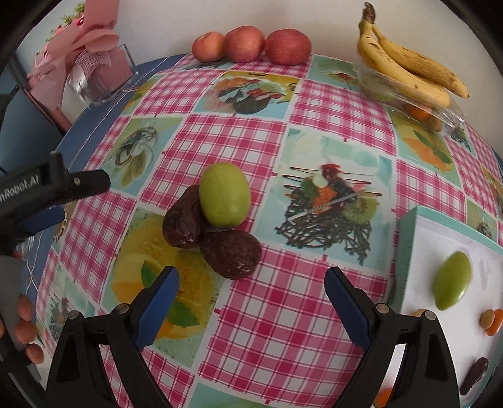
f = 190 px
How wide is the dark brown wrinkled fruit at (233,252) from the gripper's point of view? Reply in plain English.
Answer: Something like 0.039 meters.
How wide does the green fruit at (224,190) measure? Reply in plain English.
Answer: Roughly 0.036 meters.
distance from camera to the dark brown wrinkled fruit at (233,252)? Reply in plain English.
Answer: Estimated at 0.118 meters.
